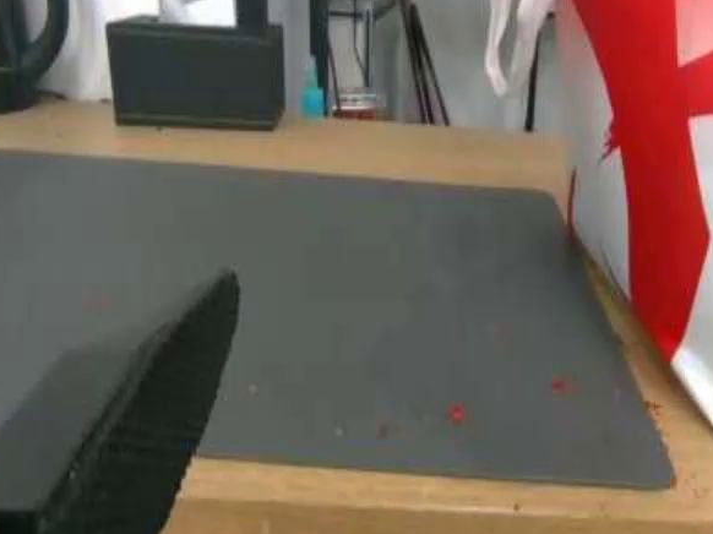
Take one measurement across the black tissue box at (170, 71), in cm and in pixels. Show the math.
Actual size ≈ 21.2 cm
Edges: (110, 69), (283, 75)
Size in pixels = √((283 - 110)² + (75 - 69)²) = 173 px
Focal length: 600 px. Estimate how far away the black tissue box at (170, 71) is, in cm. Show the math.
Distance from the camera = focal length × actual size / size in pixels = 600 × 21.2 / 173 = 73.5 cm
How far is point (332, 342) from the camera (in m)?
0.377
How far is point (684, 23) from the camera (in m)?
0.299
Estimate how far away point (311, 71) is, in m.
1.190
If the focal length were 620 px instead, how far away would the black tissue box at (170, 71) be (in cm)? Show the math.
Distance from the camera = focal length × actual size / size in pixels = 620 × 21.2 / 173 = 76.0 cm
